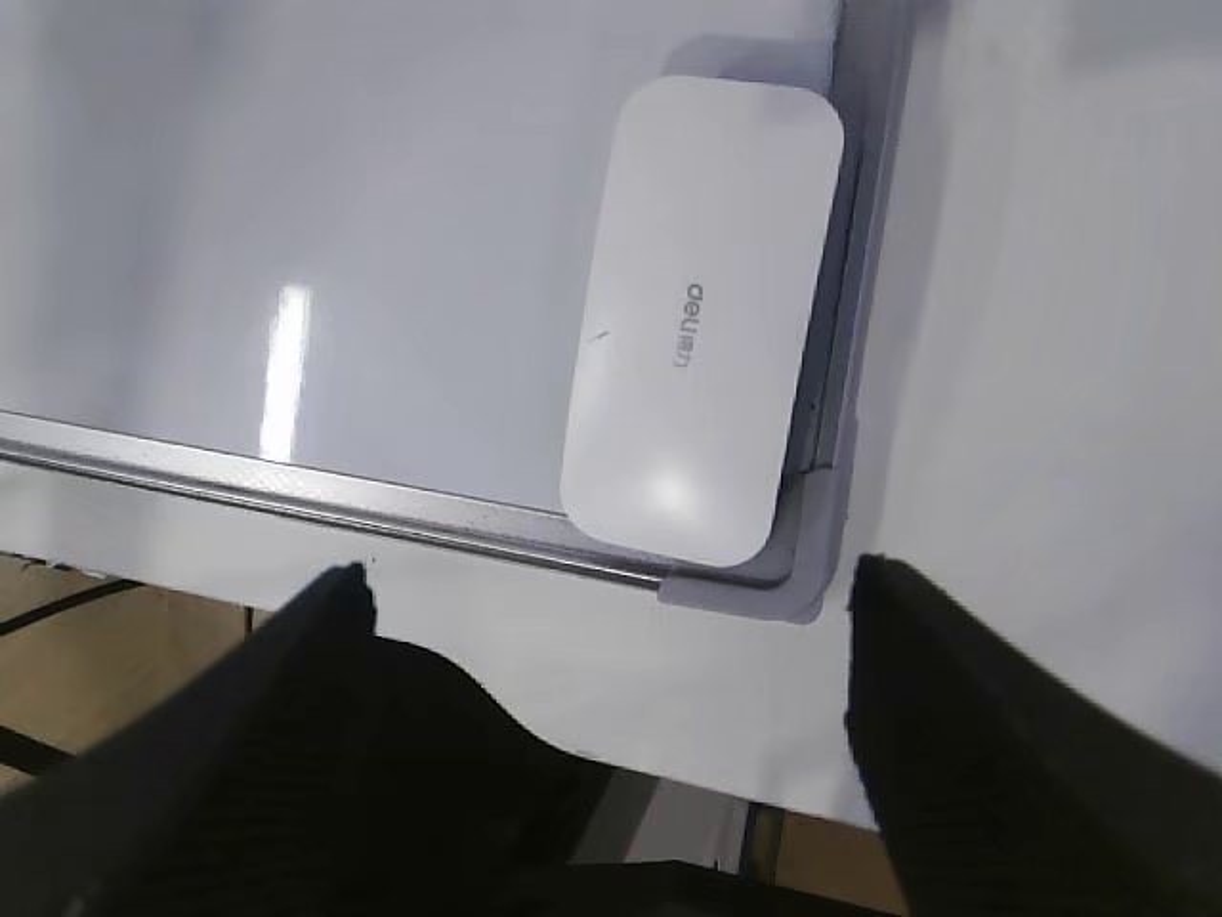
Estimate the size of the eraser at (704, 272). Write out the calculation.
Physical span ≈ 13.2 cm
Edges: (651, 553), (741, 80)
Span in pixels = sqrt((741 - 651)^2 + (553 - 80)^2) = 481 px
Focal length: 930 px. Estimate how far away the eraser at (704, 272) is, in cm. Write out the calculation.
Distance from the camera = focal length * physical span / span in pixels = 930 * 13.2 / 481 = 25.5 cm
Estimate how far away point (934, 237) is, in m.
0.278
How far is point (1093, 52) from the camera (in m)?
0.264
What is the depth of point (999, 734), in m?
0.080
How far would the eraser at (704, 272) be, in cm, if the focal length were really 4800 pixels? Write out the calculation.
Distance from the camera = focal length * physical span / span in pixels = 4800 * 13.2 / 481 = 131.7 cm
